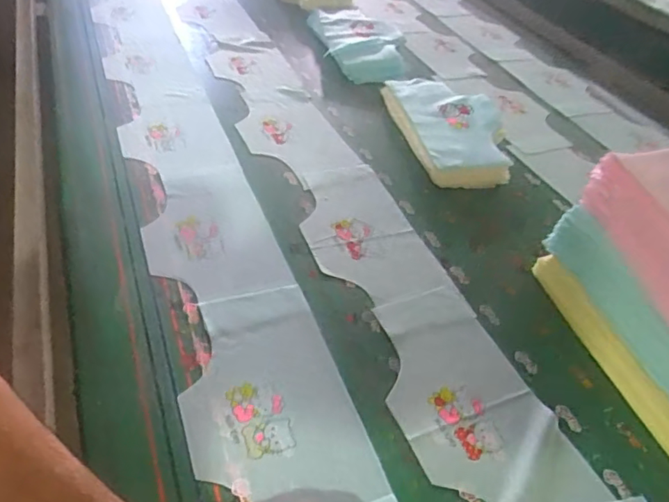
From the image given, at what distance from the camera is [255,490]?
49.6 centimetres

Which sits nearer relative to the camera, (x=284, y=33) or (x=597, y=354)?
(x=597, y=354)

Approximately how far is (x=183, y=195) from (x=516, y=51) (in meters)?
1.12

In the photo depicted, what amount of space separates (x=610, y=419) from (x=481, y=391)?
152 millimetres

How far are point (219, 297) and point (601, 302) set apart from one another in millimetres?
473

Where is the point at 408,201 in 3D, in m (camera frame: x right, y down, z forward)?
(0.119, -0.080, 0.860)

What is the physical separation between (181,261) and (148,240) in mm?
65

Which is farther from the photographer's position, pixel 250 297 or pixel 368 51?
pixel 368 51

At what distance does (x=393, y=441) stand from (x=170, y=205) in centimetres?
46.7

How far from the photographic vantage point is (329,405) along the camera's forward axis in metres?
0.57

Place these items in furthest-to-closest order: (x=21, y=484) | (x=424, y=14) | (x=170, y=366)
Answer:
(x=424, y=14)
(x=170, y=366)
(x=21, y=484)

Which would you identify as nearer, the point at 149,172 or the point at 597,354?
the point at 597,354

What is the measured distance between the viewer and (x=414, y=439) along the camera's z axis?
0.55 metres

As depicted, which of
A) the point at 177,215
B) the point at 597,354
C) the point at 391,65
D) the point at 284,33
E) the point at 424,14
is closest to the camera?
the point at 597,354

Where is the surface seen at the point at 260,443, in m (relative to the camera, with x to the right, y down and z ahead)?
(-0.073, 0.191, 0.529)

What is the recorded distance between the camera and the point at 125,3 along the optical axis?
4.547 ft

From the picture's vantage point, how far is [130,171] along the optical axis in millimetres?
845

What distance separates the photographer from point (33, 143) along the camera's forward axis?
0.86 metres

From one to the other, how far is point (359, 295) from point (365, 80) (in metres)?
0.67

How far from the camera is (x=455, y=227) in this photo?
820 mm

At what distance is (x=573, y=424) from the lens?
591mm

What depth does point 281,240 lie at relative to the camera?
0.75m

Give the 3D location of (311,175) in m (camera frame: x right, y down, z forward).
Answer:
(-0.038, -0.124, 0.879)
